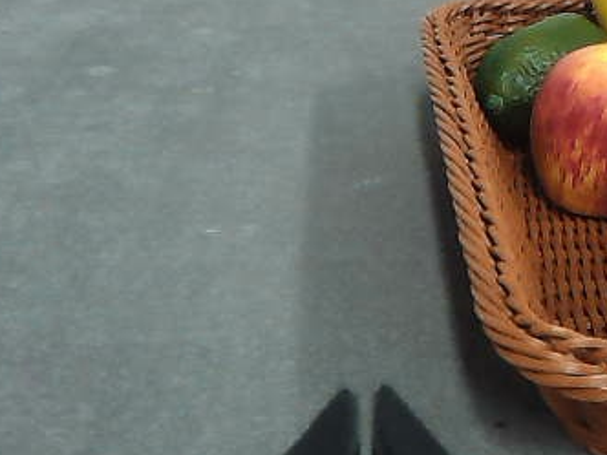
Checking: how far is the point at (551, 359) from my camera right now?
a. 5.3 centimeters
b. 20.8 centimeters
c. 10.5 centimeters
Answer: b
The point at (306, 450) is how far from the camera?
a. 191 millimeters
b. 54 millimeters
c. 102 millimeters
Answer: c
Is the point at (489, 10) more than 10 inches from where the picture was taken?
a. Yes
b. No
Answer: a
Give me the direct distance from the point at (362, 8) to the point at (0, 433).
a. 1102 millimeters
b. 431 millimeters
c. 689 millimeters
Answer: b
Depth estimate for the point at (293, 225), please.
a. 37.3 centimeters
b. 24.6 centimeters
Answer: a
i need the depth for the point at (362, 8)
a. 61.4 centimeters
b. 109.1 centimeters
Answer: a
